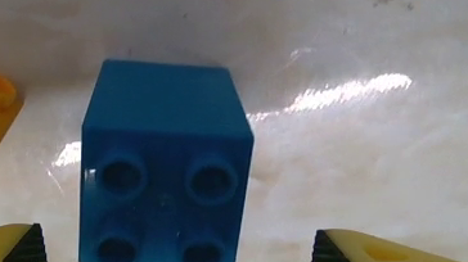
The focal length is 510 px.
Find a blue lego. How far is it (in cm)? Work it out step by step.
Position in the image: (165, 132)
Edges: (81, 163), (248, 173)
Size in pixels = √((248 - 81)² + (173 - 163)²) = 167 px
Actual size ≈ 3.0 cm
Depth = focal length · actual size / size in pixels = 510 · 3.0 / 167 = 9.2 cm
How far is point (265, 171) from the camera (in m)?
0.138
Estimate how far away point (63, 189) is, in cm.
13.8
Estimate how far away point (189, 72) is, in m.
0.123
